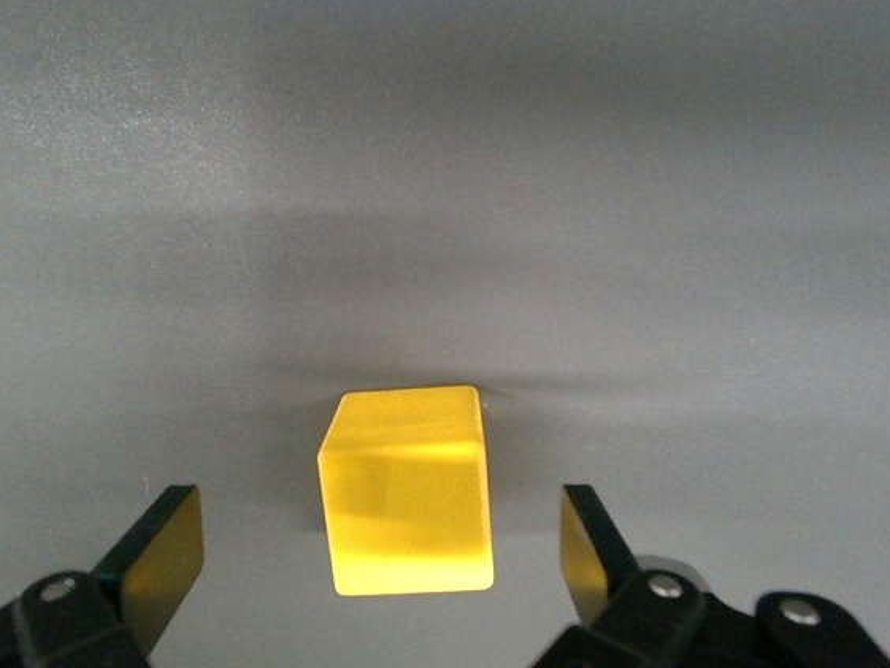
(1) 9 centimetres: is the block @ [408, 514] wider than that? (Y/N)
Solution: N
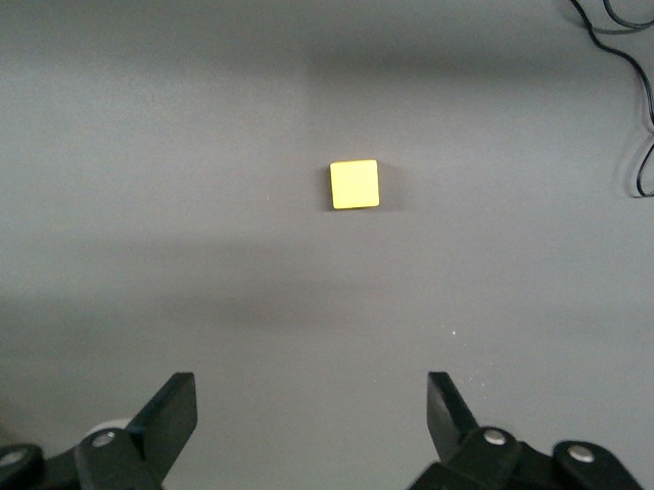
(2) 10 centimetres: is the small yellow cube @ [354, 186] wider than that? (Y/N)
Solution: N
